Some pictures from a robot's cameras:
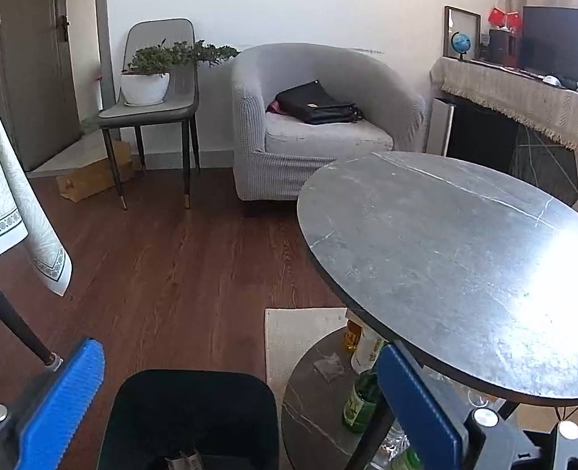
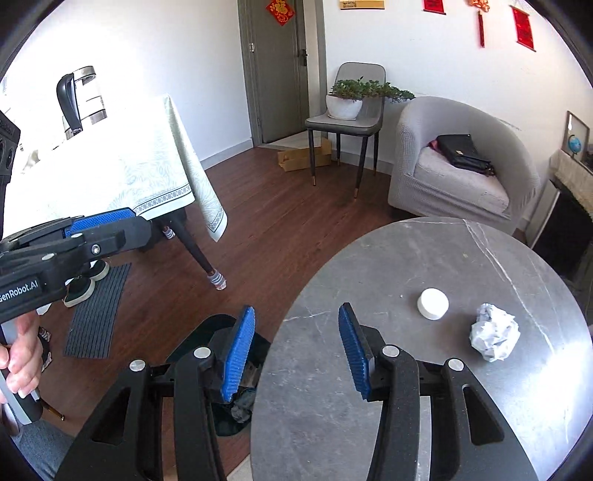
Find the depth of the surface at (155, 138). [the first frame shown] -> 1.75 metres
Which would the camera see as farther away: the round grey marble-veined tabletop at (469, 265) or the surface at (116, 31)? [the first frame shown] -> The surface at (116, 31)
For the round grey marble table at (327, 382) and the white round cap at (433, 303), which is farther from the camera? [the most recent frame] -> The white round cap
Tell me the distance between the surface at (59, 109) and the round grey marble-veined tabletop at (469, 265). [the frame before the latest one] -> 2.82 metres
